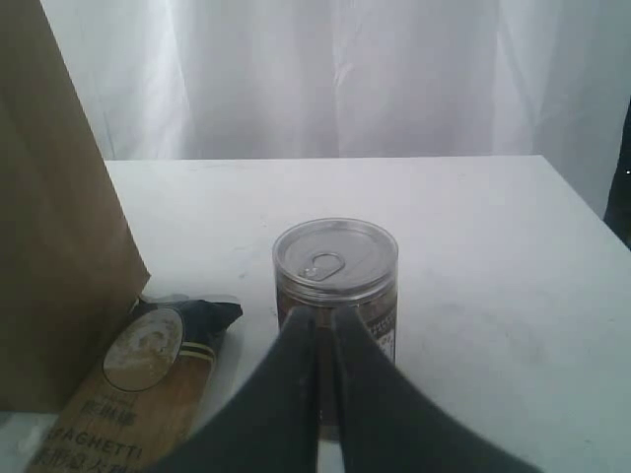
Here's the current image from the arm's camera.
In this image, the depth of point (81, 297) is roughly 35.8 cm.
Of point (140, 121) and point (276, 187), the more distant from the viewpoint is point (140, 121).
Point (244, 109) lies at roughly 80.8 cm from the camera.
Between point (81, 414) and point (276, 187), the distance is 41.2 cm.
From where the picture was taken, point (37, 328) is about 33.0 cm away.
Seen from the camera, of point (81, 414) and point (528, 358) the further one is point (528, 358).
